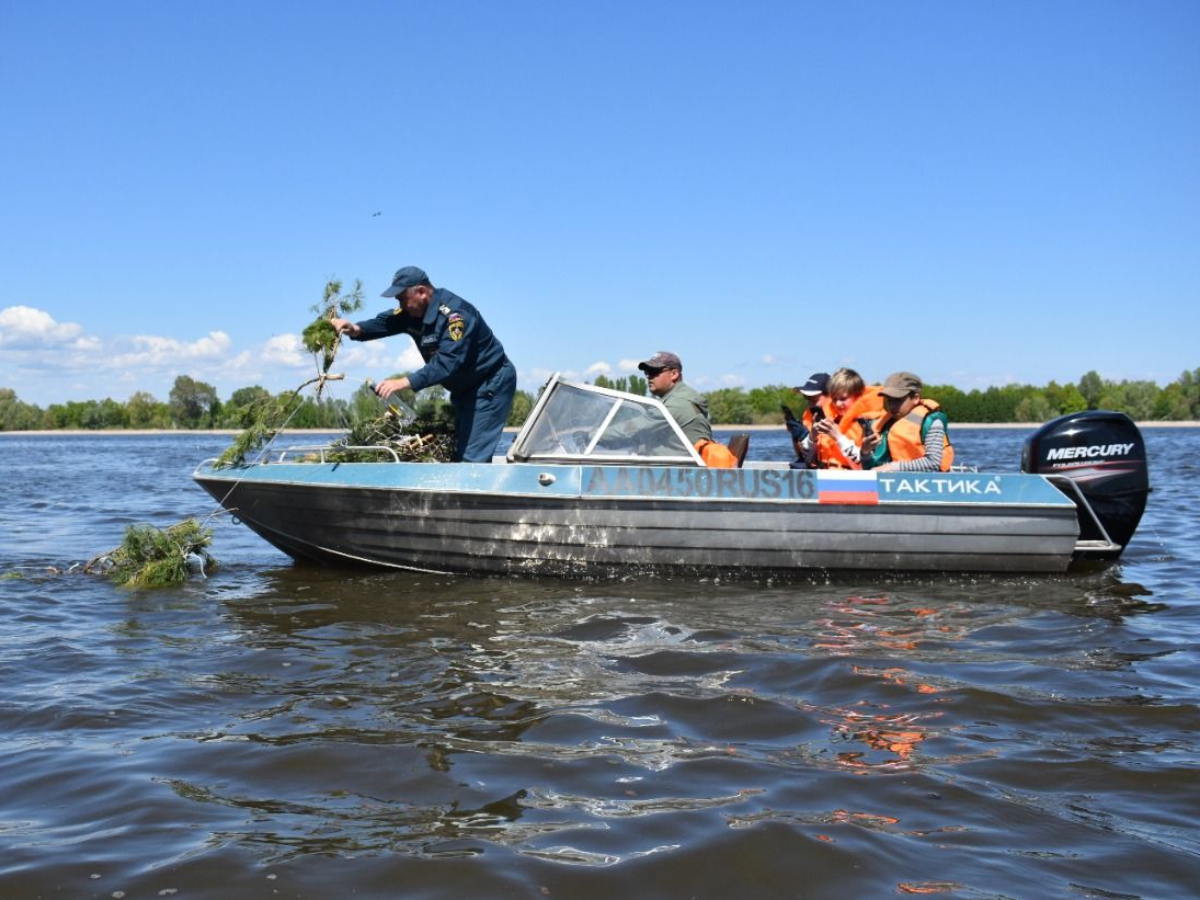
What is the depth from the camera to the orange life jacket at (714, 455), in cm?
858.6
